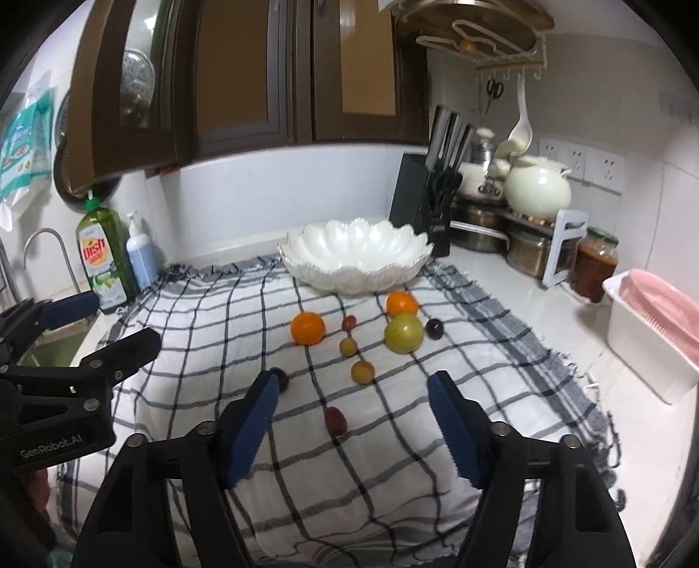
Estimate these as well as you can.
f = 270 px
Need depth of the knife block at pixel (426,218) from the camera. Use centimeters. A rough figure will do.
54 cm or so.

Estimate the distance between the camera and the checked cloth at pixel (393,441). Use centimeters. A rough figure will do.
22 cm from the camera.

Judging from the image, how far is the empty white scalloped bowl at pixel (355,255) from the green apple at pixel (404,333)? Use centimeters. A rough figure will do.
They're about 31 cm apart.

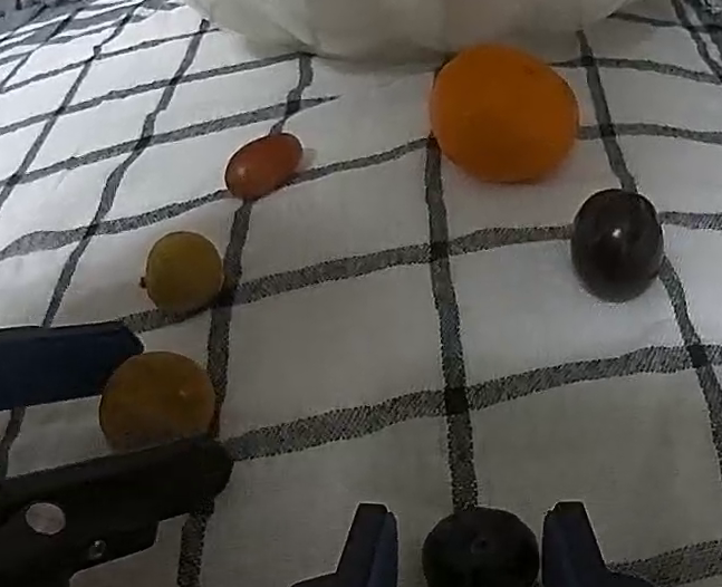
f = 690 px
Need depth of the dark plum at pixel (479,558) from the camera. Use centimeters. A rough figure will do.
12 cm or so.

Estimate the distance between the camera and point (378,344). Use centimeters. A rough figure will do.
17 cm from the camera.

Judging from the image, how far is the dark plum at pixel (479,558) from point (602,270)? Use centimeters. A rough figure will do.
They're about 8 cm apart.

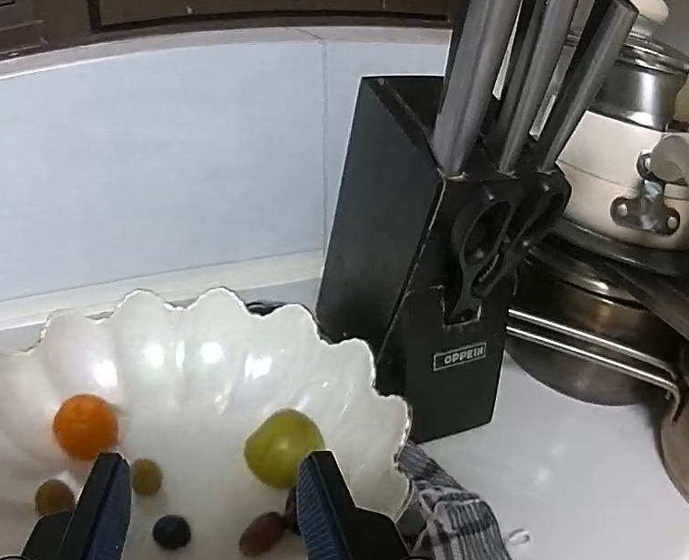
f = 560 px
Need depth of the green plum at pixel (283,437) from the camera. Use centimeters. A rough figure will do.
31 cm or so.

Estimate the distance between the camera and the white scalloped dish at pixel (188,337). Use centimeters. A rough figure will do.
40 cm from the camera.

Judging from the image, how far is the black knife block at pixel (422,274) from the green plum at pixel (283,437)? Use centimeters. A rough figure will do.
They're about 12 cm apart.

